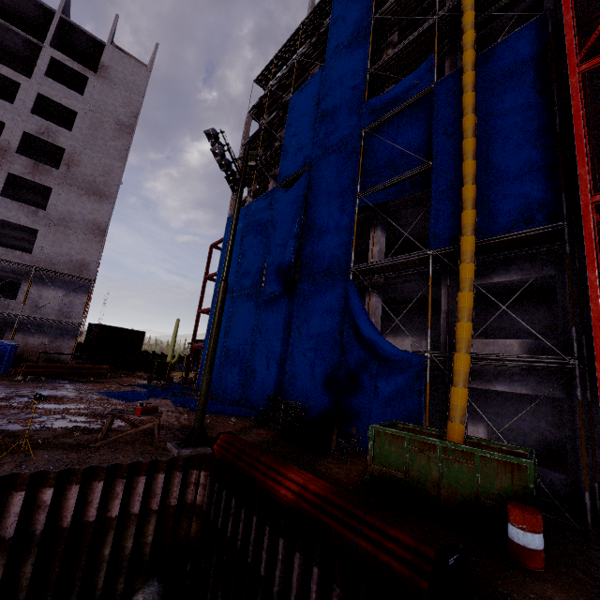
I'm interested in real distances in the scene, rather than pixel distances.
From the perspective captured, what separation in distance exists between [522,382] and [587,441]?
2116 millimetres

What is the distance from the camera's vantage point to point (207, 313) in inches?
1371

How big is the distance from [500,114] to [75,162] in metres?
33.2

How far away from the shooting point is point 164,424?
12.7 m

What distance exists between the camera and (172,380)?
1035 inches

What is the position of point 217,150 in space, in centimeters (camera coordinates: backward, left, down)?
(-1086, 297, -541)

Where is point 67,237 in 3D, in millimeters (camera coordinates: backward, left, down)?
(-26812, 20738, -5572)

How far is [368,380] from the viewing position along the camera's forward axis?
1218cm

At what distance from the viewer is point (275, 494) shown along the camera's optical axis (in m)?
6.76

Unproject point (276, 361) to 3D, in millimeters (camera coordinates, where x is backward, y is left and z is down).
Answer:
(-17625, 1404, 3608)

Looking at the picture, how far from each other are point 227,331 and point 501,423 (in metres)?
17.9

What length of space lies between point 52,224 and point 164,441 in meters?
25.9

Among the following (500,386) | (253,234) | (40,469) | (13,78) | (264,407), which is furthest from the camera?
(13,78)

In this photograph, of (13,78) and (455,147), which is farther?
(13,78)

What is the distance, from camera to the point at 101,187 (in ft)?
94.6

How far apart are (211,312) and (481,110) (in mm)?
22577

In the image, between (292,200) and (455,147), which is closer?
(455,147)

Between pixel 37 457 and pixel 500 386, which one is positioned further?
pixel 500 386

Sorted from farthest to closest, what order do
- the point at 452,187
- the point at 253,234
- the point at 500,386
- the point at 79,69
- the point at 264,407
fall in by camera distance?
1. the point at 79,69
2. the point at 253,234
3. the point at 264,407
4. the point at 452,187
5. the point at 500,386

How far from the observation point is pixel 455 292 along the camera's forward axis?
12367 millimetres

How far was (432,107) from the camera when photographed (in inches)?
540

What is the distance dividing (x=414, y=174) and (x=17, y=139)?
32163 mm

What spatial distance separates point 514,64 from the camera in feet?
35.7
